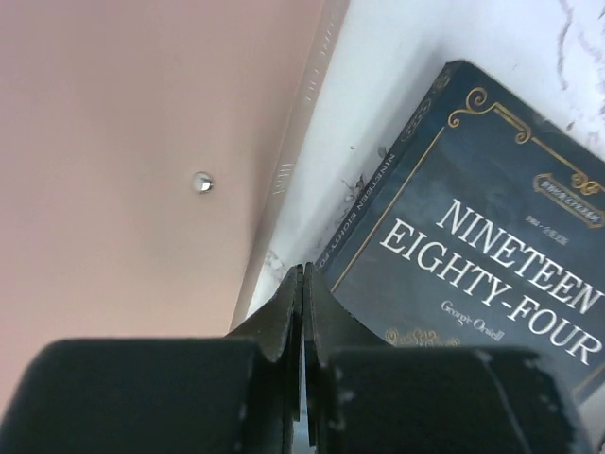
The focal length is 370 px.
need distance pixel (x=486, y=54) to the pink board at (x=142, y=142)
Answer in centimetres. 14.2
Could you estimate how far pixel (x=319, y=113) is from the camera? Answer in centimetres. 15.4
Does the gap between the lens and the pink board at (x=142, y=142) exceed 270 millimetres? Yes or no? No
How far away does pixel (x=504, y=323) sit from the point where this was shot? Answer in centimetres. 17.3
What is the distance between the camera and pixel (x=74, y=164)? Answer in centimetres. 14.2
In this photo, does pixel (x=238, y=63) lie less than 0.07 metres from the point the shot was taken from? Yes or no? No
